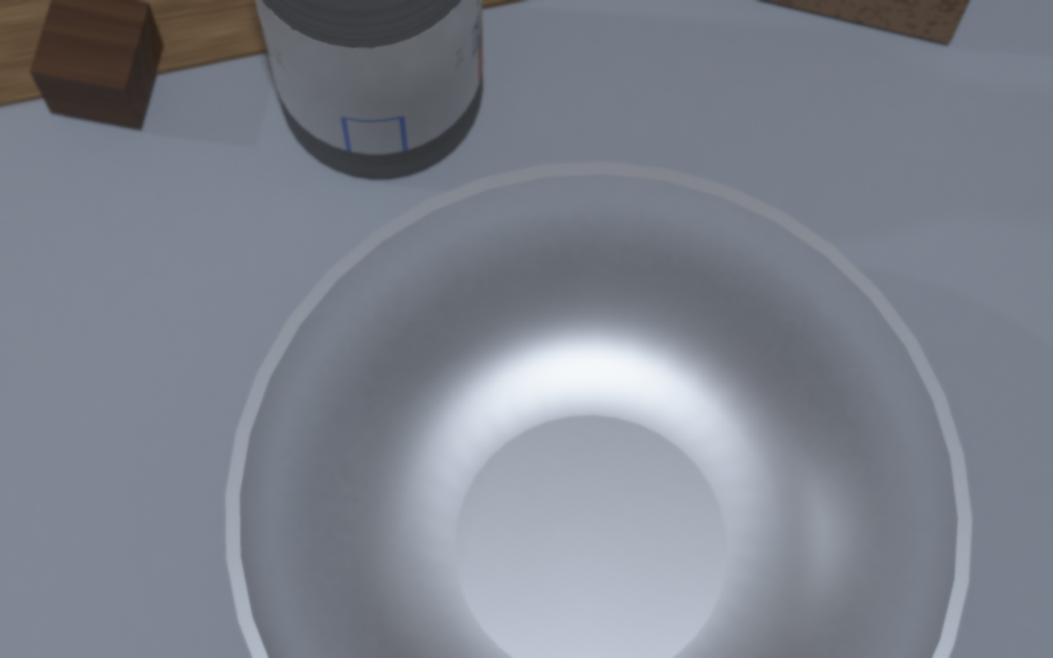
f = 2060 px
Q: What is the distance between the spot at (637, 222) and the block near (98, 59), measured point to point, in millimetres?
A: approx. 133 millimetres
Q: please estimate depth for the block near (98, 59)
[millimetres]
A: approx. 483 millimetres
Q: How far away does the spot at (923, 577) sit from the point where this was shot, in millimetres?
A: approx. 442 millimetres
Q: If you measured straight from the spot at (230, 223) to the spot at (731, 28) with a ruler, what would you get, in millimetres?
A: approx. 134 millimetres
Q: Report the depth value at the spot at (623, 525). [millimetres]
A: approx. 471 millimetres
